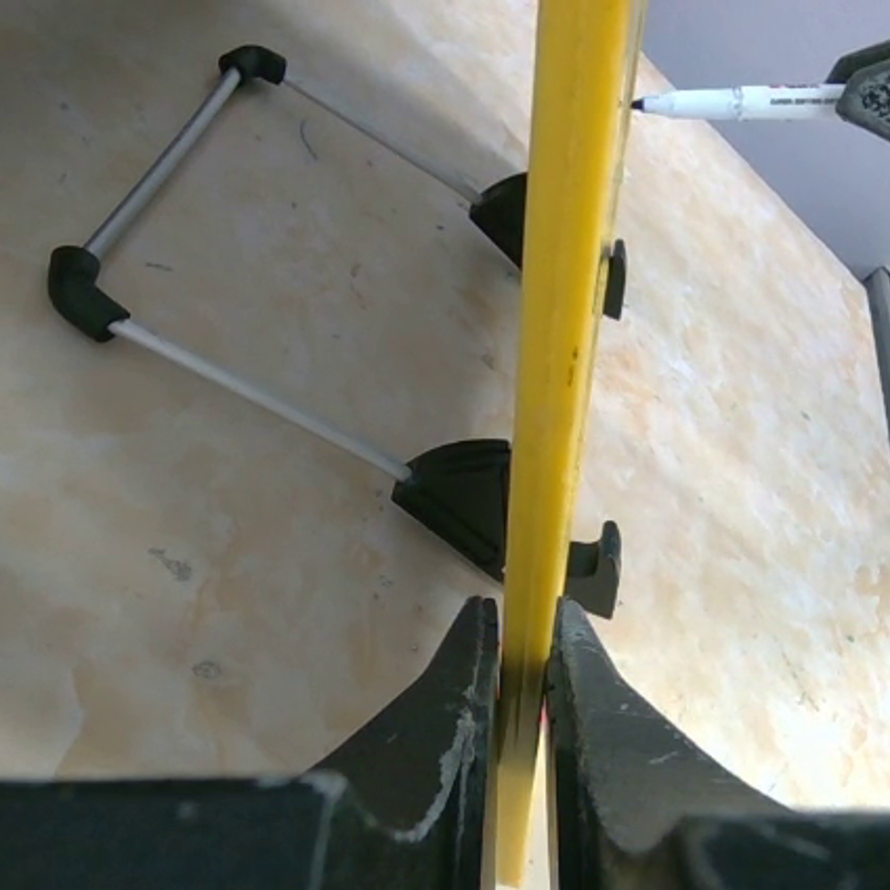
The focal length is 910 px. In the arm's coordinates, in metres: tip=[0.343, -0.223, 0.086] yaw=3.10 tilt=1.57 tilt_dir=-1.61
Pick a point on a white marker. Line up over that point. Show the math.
White marker: pixel (733, 103)
Where the gripper would land: (318, 778)
Offset right in the picture ≈ 0.053 m
Offset up in the picture ≈ 0.186 m
Picture right, in the arm's axes = (cos(yaw), sin(yaw)) = (cos(3.10), sin(3.10)) = (-0.999, 0.042)
Picture up, in the arm's axes = (-sin(yaw), cos(yaw)) = (-0.042, -0.999)
Move = offset right × picture right + offset up × picture up = 0.053 × (-0.999, 0.042) + 0.186 × (-0.042, -0.999) = (-0.061, -0.184) m
Target = tip + move = (0.343, -0.223) + (-0.061, -0.184) = (0.282, -0.407) m
Distance to move = √((-0.061)² + (-0.184)²) = 0.194 m
Lined up before the move (within 0.02 m)? 0.194 ≥ 0.02, so no
